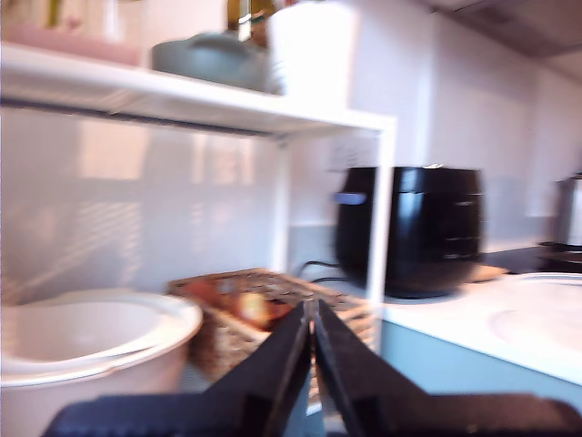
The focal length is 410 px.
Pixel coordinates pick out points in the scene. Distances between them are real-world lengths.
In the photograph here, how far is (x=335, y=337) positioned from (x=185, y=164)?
0.641m

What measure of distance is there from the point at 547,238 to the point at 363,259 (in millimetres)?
1158

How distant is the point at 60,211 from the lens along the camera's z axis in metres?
0.595

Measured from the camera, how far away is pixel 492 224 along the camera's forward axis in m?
1.339

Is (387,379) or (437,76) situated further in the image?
(437,76)

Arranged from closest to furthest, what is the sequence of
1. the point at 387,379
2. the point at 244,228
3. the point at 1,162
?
the point at 387,379, the point at 1,162, the point at 244,228

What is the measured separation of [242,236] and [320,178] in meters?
0.221

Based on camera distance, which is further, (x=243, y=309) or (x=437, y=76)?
(x=437, y=76)

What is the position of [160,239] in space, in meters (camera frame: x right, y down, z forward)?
(-0.233, 0.021, 0.681)

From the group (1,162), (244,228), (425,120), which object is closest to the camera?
(1,162)

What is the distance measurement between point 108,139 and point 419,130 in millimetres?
768

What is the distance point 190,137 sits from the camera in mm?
697

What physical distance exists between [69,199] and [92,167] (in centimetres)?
5.7

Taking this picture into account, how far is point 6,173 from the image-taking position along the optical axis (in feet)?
1.817

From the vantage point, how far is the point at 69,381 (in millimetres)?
334

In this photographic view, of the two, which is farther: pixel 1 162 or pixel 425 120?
pixel 425 120

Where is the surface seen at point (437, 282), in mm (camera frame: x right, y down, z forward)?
(218, 89, 658)

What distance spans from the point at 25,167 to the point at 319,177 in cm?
51.9

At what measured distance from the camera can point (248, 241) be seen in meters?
0.776

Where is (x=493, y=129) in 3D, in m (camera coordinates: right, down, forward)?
(0.602, -0.306, 1.298)

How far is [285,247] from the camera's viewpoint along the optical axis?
0.801 m

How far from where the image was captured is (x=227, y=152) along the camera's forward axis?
2.423 feet

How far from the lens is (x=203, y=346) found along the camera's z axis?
1.836ft
